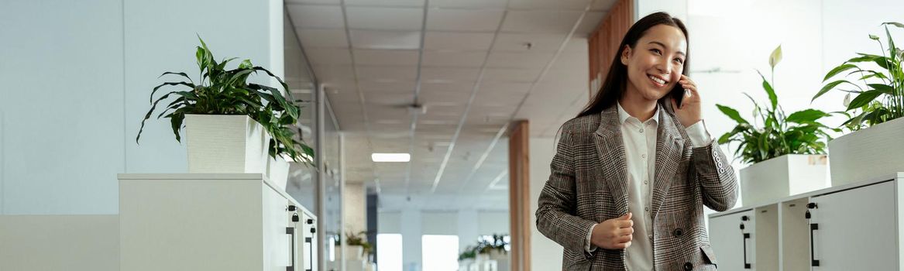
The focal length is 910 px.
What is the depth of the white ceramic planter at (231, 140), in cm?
268.8
